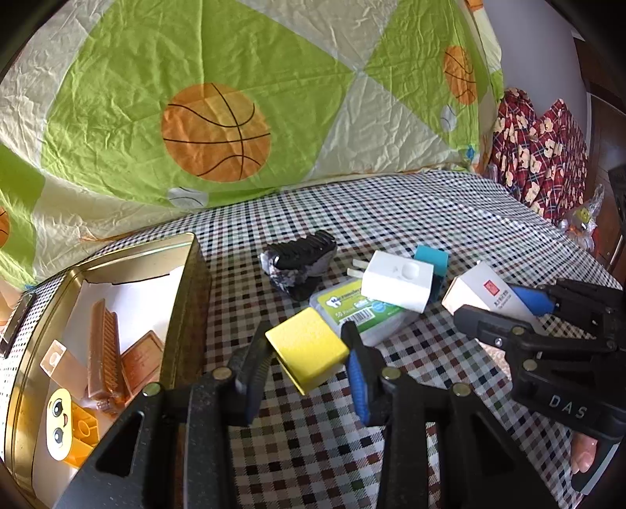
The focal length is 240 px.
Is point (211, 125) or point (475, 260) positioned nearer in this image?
point (475, 260)

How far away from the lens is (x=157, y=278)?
0.23 metres

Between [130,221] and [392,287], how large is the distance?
0.40m

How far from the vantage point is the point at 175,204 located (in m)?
0.33

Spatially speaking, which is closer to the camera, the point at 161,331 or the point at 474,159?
the point at 161,331

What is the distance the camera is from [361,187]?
39.9 centimetres

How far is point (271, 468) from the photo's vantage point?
0.10 m

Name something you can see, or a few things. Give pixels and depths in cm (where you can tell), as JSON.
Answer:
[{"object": "green floss case", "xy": [360, 313], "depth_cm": 15.6}, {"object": "yellow face sticker", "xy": [59, 423]}, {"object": "yellow block", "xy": [307, 349], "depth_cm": 9.3}, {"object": "white plug adapter", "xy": [397, 280], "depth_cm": 14.9}, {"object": "orange block", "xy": [84, 431]}, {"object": "green basketball quilt", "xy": [215, 133], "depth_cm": 27.9}]

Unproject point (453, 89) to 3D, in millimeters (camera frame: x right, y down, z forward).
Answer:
(332, -401, 347)

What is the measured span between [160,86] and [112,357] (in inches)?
12.61

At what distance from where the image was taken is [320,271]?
21.2cm

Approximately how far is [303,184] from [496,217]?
34.2 centimetres

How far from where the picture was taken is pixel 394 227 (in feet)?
0.95

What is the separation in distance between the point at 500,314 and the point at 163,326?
0.25m

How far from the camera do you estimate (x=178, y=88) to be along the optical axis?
217 millimetres

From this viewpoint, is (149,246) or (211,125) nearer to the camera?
(149,246)

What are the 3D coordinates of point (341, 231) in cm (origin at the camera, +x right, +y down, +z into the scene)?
(4.4, -4.4, 29.0)

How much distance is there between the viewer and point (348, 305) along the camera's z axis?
16.3 cm
